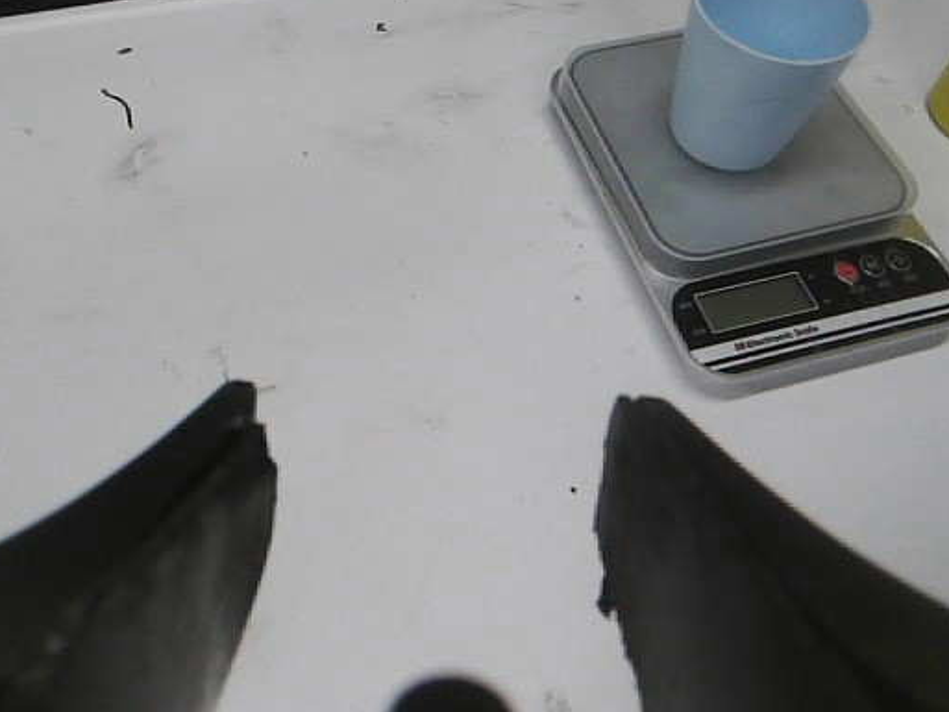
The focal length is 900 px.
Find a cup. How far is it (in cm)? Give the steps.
Pixel: (776, 30)
Opposite edges: (689, 13), (820, 102)
Span in the image = sqrt((820 - 689)^2 + (102 - 13)^2) = 158 px
Real span ≈ 6.9 cm
Depth = focal length * real span / span in the image = 900 * 6.9 / 158 = 39.3 cm
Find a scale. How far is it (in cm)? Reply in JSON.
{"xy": [788, 270], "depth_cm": 42.9}
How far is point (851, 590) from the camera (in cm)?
7.5
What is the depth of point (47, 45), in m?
0.52
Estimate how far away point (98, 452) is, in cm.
38.0
